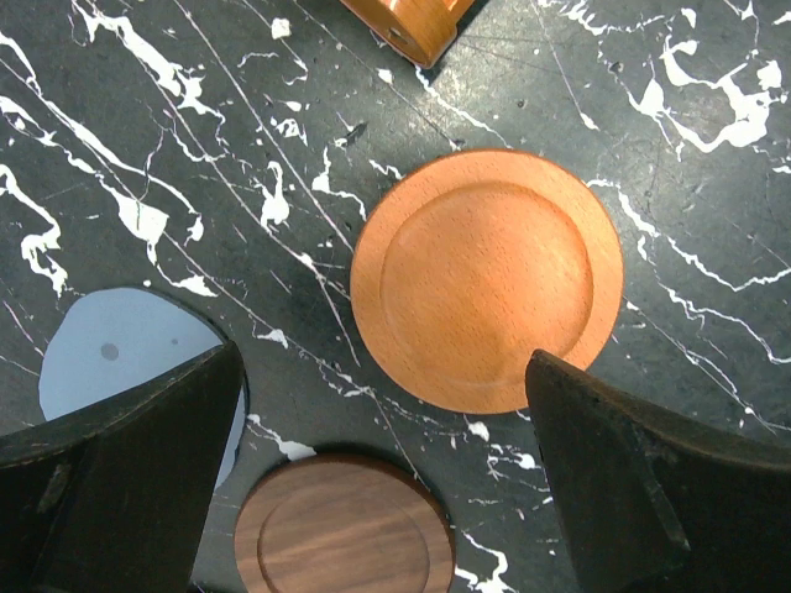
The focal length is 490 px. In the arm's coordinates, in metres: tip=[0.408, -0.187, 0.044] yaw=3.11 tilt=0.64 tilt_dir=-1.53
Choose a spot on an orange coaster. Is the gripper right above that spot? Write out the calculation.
Orange coaster: pixel (486, 279)
Where the gripper would land: (384, 342)
Offset right in the picture: about 0.033 m
Offset up in the picture: about 0.022 m
Picture right, in the arm's axes = (cos(yaw), sin(yaw)) = (cos(3.11), sin(3.11)) = (-1.000, 0.032)
Picture up, in the arm's axes = (-sin(yaw), cos(yaw)) = (-0.032, -1.000)
Move = offset right * picture right + offset up * picture up = 0.033 * (-1.000, 0.032) + 0.022 * (-0.032, -1.000) = (-0.034, -0.021) m
Target = tip + move = (0.408, -0.187) + (-0.034, -0.021) = (0.374, -0.208) m
Distance to move = sqrt((-0.034)^2 + (-0.021)^2) = 0.040 m
Lined up (within 0.02 m)? 0.040 >= 0.02, so no
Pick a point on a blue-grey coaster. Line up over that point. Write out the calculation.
Blue-grey coaster: pixel (119, 357)
Where the gripper would land: (384, 342)
Offset right in the picture: about -0.101 m
Offset up in the picture: about -0.011 m
Picture right, in the arm's axes = (cos(yaw), sin(yaw)) = (cos(3.11), sin(3.11)) = (-1.000, 0.032)
Picture up, in the arm's axes = (-sin(yaw), cos(yaw)) = (-0.032, -1.000)
Move = offset right * picture right + offset up * picture up = -0.101 * (-1.000, 0.032) + (-0.011) * (-0.032, -1.000) = (0.101, 0.008) m
Target = tip + move = (0.408, -0.187) + (0.101, 0.008) = (0.509, -0.179) m
Distance to move = sqrt(0.101^2 + 0.008^2) = 0.101 m
Already lined up (within 0.02 m)? 0.101 >= 0.02, so no
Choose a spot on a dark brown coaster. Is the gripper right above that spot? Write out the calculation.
Dark brown coaster: pixel (341, 531)
Where the gripper would land: (384, 342)
Offset right in the picture: about -0.016 m
Offset up in the picture: about -0.081 m
Picture right, in the arm's axes = (cos(yaw), sin(yaw)) = (cos(3.11), sin(3.11)) = (-1.000, 0.032)
Picture up, in the arm's axes = (-sin(yaw), cos(yaw)) = (-0.032, -1.000)
Move = offset right * picture right + offset up * picture up = -0.016 * (-1.000, 0.032) + (-0.081) * (-0.032, -1.000) = (0.019, 0.080) m
Target = tip + move = (0.408, -0.187) + (0.019, 0.080) = (0.427, -0.107) m
Distance to move = sqrt(0.019^2 + 0.080^2) = 0.082 m
Lined up (within 0.02 m)? 0.082 >= 0.02, so no
